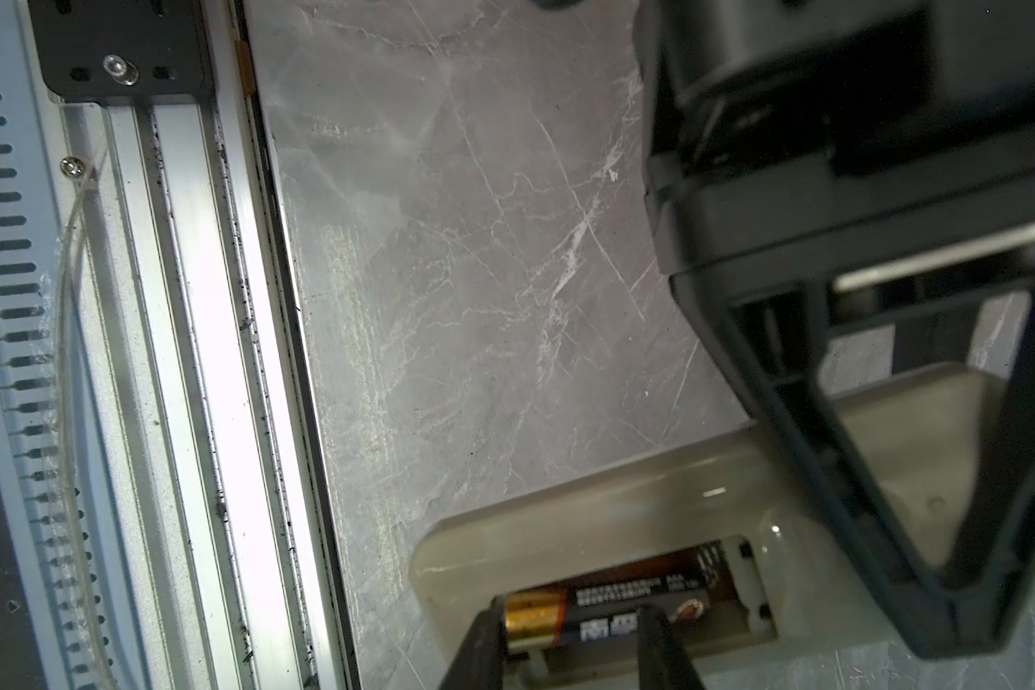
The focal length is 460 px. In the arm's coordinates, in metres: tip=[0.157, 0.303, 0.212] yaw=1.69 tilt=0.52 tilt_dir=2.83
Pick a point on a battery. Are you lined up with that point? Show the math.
Battery: at (605, 602)
Spot straight below the gripper: (567, 620)
Offset right in the picture ≈ 0.008 m
Offset up in the picture ≈ 0.003 m
Picture right, in the arm's axes = (cos(yaw), sin(yaw)) = (cos(1.69), sin(1.69)) = (-0.119, 0.993)
Picture up, in the arm's axes = (-sin(yaw), cos(yaw)) = (-0.993, -0.119)
Move = offset right × picture right + offset up × picture up = 0.008 × (-0.119, 0.993) + 0.003 × (-0.993, -0.119) = (-0.004, 0.008) m
Goal = tip + move = (0.157, 0.303) + (-0.004, 0.008) = (0.153, 0.311) m
Distance to move = √((-0.004)² + 0.008²) = 0.009 m
Lined up (within 0.02 m)? 0.009 < 0.02, so yes
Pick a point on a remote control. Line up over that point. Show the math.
Remote control: at (578, 533)
Spot straight below the gripper: (567, 620)
Offset right in the picture ≈ 0.003 m
Offset up in the picture ≈ 0.017 m
Picture right, in the arm's axes = (cos(yaw), sin(yaw)) = (cos(1.69), sin(1.69)) = (-0.119, 0.993)
Picture up, in the arm's axes = (-sin(yaw), cos(yaw)) = (-0.993, -0.119)
Move = offset right × picture right + offset up × picture up = 0.003 × (-0.119, 0.993) + 0.017 × (-0.993, -0.119) = (-0.017, 0.001) m
Goal = tip + move = (0.157, 0.303) + (-0.017, 0.001) = (0.140, 0.304) m
Distance to move = √((-0.017)² + 0.001²) = 0.017 m
Lined up before moving (within 0.02 m)? 0.017 < 0.02, so yes
